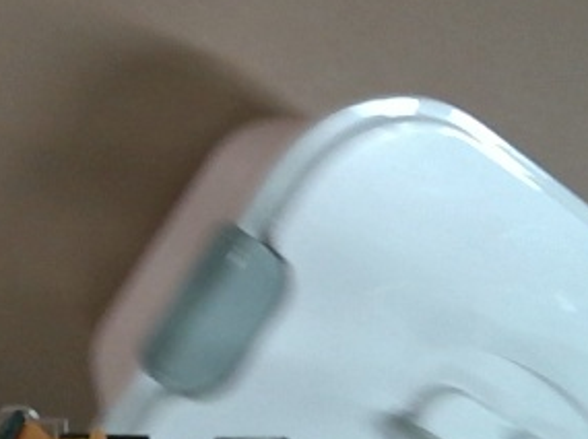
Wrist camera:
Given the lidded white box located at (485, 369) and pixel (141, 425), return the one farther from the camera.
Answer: The lidded white box located at (485, 369).
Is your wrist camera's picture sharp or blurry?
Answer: Blurry
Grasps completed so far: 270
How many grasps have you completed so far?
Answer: 270 grasps
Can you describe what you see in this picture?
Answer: A blurry close-up shows a pink container with a white lid and a grey-green clip on a plain brown surface, with a bit of something orange and black at the bottom left edge.
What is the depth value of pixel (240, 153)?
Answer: 40 centimetres.
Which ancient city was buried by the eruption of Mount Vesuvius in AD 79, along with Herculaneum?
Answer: Pompeii
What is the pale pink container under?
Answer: A white lid
